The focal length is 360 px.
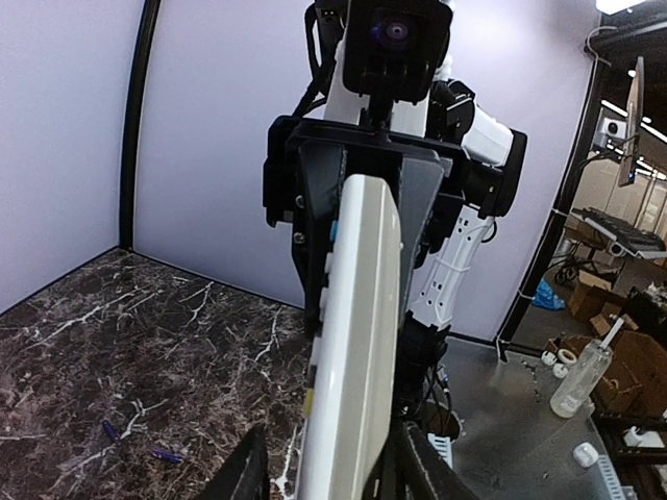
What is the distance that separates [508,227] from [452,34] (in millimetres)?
417

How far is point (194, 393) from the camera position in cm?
49.2

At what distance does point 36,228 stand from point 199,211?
0.396 metres

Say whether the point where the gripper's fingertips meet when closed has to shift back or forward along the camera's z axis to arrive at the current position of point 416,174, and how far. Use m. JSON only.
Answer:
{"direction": "forward", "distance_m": 0.053}

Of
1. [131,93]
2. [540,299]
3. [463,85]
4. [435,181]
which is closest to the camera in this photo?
[435,181]

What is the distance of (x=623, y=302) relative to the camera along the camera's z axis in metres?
2.700

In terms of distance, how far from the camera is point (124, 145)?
78.8cm

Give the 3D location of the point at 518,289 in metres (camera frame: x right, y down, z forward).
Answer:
(0.447, 0.087, 0.741)

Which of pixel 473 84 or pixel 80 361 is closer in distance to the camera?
pixel 80 361

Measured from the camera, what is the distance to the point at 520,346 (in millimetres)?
802

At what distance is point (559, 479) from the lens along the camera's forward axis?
425 mm

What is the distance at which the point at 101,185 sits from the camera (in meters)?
0.750

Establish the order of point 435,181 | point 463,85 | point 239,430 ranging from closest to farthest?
point 435,181 → point 463,85 → point 239,430

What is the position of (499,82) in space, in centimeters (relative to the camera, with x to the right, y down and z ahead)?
(34.8, -33.5, 59.9)

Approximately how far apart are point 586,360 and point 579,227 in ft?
0.929

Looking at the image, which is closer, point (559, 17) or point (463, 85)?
point (463, 85)

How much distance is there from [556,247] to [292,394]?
61.5 centimetres

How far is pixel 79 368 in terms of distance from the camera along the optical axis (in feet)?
1.501

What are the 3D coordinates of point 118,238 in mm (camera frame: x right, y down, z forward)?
(-567, -37, 870)

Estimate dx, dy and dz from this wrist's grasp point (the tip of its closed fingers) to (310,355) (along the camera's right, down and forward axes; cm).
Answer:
(-3.0, 13.8, 54.8)

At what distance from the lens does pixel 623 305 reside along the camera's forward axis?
2.697 m

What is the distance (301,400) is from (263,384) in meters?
0.068

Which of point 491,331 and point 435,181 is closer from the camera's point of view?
point 435,181

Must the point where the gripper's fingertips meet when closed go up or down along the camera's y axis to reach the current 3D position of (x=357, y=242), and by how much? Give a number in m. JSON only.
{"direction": "up", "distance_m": 0.057}

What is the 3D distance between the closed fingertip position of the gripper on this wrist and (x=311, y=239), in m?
0.072

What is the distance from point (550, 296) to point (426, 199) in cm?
382.6

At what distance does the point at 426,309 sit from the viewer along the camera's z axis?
532 millimetres
